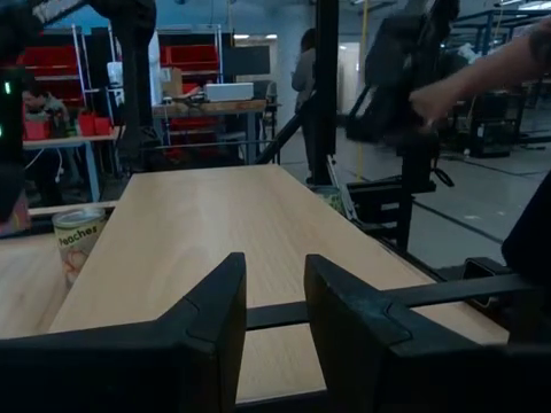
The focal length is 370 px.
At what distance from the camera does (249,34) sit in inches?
173.91

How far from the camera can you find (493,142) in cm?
574.4

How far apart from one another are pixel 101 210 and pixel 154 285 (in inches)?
13.14

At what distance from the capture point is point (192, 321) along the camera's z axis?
0.209 ft

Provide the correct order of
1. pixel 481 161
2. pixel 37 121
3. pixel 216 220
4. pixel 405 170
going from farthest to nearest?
pixel 481 161
pixel 37 121
pixel 405 170
pixel 216 220

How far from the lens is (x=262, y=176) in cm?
46.7

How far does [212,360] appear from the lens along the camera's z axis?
5.2 cm

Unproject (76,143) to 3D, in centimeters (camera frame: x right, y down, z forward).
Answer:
(-150.9, -47.3, 269.8)

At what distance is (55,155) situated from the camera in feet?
9.504

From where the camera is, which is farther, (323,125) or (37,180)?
(37,180)

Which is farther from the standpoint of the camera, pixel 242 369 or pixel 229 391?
pixel 242 369

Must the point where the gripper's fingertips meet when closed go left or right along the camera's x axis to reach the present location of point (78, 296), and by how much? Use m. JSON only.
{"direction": "left", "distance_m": 0.111}

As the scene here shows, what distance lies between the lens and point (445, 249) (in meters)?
2.712

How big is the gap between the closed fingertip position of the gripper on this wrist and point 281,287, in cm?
10.3

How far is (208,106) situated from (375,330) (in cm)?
247.6

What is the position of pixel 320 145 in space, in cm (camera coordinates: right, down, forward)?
(9.5, -13.2, 81.4)

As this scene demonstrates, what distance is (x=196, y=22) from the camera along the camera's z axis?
423.1 centimetres

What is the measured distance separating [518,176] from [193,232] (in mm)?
5280

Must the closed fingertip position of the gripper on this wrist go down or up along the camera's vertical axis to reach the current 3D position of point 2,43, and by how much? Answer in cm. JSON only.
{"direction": "up", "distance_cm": 23.4}

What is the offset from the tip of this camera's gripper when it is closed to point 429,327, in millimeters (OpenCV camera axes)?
(25, 1, -43)

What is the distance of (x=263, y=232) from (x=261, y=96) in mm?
2317

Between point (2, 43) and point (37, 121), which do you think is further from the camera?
point (37, 121)

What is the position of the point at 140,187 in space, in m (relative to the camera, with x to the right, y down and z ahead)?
(-0.159, -0.022, 0.427)

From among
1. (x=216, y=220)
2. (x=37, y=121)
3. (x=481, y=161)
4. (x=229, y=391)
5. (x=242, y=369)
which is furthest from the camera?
(x=481, y=161)

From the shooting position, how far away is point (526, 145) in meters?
5.870

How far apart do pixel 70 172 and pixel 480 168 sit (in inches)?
192.76

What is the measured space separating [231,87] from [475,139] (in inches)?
187.43
